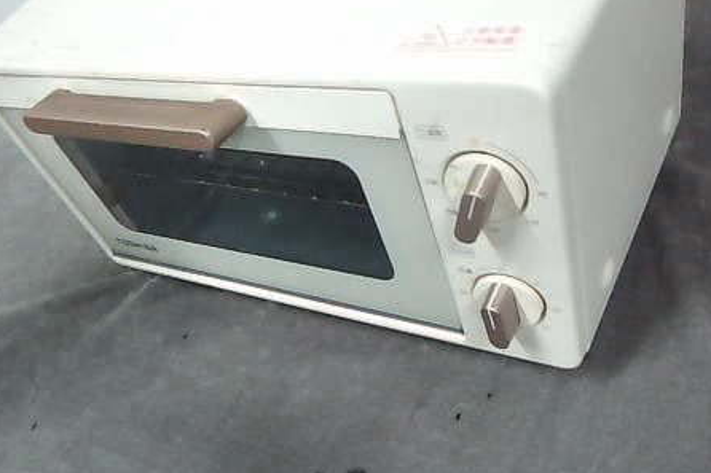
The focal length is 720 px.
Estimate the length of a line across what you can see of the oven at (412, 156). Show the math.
Physical span ≈ 40.5 cm
Opposite edges: (27, 156), (663, 156)
Span in the image = 663 - 27 = 636 px
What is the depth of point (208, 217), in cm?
45.5
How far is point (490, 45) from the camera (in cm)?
26.6
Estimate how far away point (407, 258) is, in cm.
36.7
